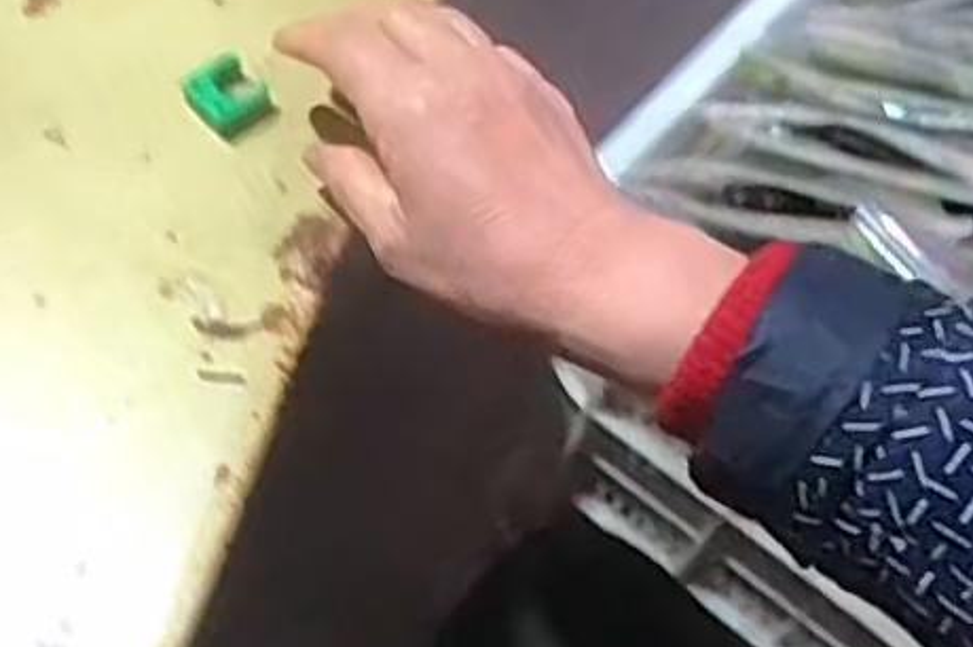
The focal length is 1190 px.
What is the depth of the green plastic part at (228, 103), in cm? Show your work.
Opposite edges: (204, 64), (251, 131)
Real size ≈ 3.1 cm
Size in the image = √((251 - 204)² + (131 - 64)²) = 82 px
Distance from the camera = focal length × real size / size in the image = 1190 × 3.1 / 82 = 45.0 cm
